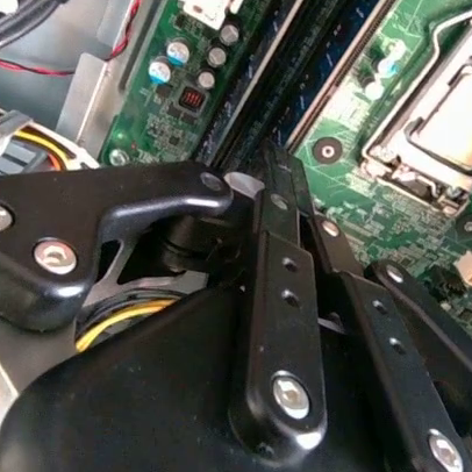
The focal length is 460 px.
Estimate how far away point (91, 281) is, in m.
0.07
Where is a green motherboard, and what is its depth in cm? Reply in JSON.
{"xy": [164, 116], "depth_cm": 18.1}
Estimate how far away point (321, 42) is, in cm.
15.8
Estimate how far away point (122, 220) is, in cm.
9.3
